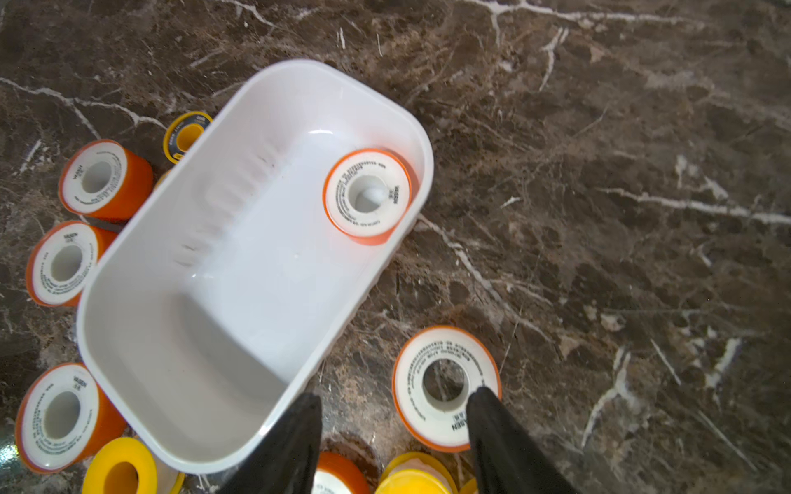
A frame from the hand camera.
To place the white storage box at (226, 290) at the white-and-orange spool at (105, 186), the robot would have to move it horizontally to the left in the image.
Looking at the image, the white-and-orange spool is positioned relative to the white storage box at (226, 290) in this vertical direction: up.
